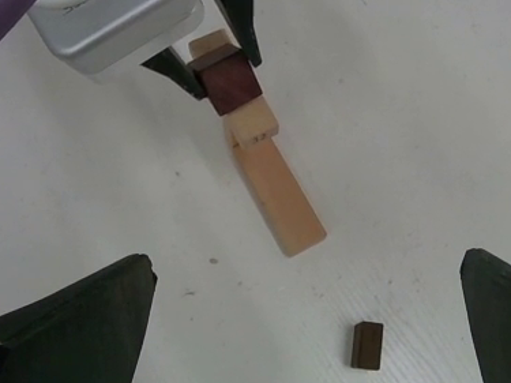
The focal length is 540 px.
**Which of these two is further from the camera: the small dark block at (367, 333), the dark reddish-brown block at (224, 71)?**
the small dark block

**How much is the width of the dark reddish-brown block at (224, 71)?**
2.9 cm

**The small dark block at (367, 333) from the dark reddish-brown block at (224, 71), distance?**
18.7 cm

